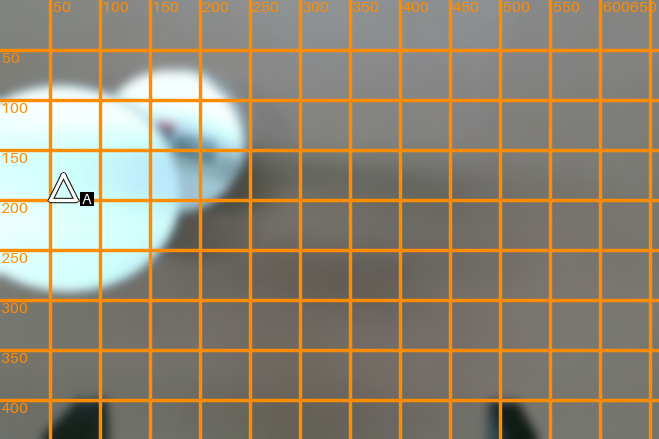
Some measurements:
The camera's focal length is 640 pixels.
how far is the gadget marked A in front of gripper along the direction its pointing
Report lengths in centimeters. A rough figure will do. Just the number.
18
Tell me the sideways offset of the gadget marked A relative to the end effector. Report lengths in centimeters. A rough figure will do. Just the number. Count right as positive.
-14
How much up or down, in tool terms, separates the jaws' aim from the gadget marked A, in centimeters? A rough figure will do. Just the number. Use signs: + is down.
-4
